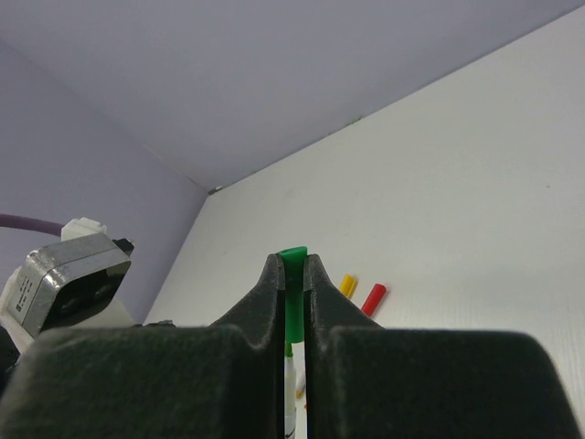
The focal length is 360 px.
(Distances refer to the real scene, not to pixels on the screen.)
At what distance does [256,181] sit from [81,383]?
768 mm

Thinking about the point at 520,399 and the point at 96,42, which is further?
the point at 96,42

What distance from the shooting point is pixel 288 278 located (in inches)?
4.74

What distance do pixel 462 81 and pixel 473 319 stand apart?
0.34 m

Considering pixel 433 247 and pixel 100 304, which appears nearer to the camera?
pixel 100 304

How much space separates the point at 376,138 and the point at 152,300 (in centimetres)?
62.3

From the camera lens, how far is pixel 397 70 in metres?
0.56

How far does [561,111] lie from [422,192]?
0.15 meters

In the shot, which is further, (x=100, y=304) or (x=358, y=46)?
(x=358, y=46)

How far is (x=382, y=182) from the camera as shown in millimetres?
477

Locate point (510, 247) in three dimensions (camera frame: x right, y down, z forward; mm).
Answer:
(181, 20, 303)

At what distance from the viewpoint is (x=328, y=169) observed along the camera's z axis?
59.8 cm

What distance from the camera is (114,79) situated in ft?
2.44

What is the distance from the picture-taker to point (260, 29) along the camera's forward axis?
1.863ft

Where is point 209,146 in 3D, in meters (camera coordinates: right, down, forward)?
(-0.208, -0.182, 0.841)

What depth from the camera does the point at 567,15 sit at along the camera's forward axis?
410 millimetres

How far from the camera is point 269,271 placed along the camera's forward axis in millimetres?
122

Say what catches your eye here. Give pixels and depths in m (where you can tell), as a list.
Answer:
- red cap [373, 298]: 0.366 m
- pen [290, 389]
- yellow cap [347, 285]: 0.403 m
